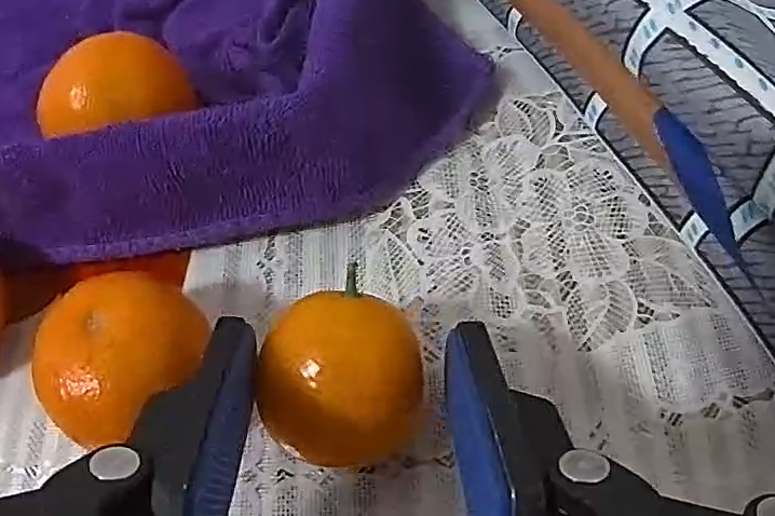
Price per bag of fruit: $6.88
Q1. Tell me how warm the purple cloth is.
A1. Can't tell from a photo.

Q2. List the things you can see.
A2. Several orange citrus fruits, a purple cloth, a white lace tablecloth, a brush-like item with a blue tip, a patterned fabric and the gripper's jaws.

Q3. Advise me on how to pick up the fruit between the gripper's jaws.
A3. Close the jaws gently around its middle and lift slowly so the skin isn't bruised.

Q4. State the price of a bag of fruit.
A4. $6.88

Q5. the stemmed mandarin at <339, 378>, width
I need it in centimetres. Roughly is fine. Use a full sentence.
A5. In reality, the stemmed mandarin at <339, 378> is 3 cm wide.

